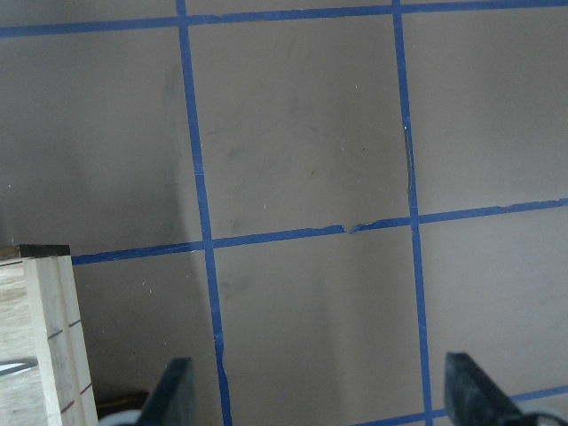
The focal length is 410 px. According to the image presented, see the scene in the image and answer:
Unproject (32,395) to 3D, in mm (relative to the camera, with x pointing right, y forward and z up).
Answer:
(-200, 324, -143)

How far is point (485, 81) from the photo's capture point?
0.479m

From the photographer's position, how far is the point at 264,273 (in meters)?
0.462

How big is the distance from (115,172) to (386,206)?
300 mm

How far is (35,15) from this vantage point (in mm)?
412

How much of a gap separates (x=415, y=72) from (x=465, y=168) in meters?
0.126

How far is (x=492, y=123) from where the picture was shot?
0.484 meters

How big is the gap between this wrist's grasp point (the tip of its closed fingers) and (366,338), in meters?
0.345

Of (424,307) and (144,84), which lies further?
(424,307)

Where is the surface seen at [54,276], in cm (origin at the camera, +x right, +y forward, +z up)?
(-17.3, 30.8, -4.6)

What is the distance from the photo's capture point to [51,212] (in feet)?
1.406

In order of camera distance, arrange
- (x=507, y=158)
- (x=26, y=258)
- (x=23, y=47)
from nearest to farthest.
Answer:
(x=26, y=258)
(x=23, y=47)
(x=507, y=158)

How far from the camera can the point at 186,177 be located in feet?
1.455

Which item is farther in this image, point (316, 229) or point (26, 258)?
point (316, 229)

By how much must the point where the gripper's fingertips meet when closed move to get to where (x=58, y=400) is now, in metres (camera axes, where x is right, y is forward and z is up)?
(-0.168, 0.122, -0.071)

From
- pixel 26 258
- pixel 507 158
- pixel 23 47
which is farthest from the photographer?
pixel 507 158

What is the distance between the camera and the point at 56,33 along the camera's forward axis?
1.363 ft

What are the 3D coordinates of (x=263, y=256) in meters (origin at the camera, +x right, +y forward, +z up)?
(-0.024, 0.461, -0.047)

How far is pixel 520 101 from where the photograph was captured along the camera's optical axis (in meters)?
0.487

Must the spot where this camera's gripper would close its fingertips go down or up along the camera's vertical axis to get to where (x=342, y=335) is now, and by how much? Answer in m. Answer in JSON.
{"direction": "down", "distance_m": 0.083}

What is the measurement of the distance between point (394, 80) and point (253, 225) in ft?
0.750

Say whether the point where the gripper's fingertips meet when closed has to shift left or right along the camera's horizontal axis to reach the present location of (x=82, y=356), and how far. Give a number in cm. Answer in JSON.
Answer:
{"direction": "left", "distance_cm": 17.5}

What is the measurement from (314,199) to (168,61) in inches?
8.42

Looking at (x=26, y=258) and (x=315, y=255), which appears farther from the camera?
(x=315, y=255)

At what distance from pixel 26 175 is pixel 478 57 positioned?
514 millimetres

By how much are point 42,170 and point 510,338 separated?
1.877 feet

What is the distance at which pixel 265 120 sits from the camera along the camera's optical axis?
45.0 centimetres
